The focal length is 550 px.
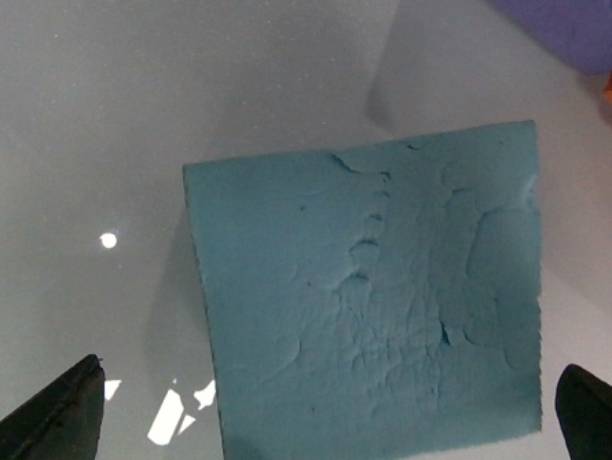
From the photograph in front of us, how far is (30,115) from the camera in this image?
0.138m

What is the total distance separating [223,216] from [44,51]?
3.39 inches

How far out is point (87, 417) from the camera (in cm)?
8.9

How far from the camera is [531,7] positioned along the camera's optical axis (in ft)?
0.472

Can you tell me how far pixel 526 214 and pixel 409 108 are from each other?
7.0cm

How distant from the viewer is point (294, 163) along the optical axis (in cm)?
8.8

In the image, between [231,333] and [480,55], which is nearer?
[231,333]

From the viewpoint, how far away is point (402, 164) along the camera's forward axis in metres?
0.091

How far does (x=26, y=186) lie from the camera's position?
0.457 ft

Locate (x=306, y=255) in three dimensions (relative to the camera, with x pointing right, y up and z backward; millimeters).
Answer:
(0, -4, -88)

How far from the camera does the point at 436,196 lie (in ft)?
0.302

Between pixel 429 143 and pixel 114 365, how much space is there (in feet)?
0.343

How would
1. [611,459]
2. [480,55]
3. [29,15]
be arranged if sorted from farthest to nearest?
[480,55] > [29,15] > [611,459]

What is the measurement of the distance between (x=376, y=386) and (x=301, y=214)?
32 millimetres

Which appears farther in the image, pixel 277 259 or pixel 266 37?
pixel 266 37

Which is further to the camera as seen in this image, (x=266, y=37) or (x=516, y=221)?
(x=266, y=37)

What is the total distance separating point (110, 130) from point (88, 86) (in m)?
0.012

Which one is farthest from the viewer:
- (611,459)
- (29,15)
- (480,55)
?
(480,55)

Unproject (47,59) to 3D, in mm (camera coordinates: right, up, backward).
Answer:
(-66, 43, -138)

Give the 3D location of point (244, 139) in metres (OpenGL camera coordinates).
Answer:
(-0.017, 0.024, -0.149)

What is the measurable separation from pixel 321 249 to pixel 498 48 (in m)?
0.103

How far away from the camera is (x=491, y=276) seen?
94mm

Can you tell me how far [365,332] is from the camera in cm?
9.1
